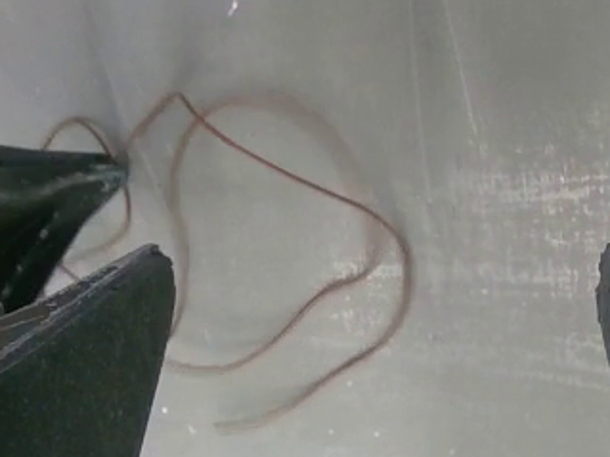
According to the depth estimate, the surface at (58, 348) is 10 cm from the camera.
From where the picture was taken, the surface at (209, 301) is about 34 cm away.
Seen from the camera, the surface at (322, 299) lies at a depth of 31 cm.
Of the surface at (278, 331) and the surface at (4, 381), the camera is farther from the surface at (278, 331).
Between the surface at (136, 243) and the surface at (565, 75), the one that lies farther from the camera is the surface at (136, 243).
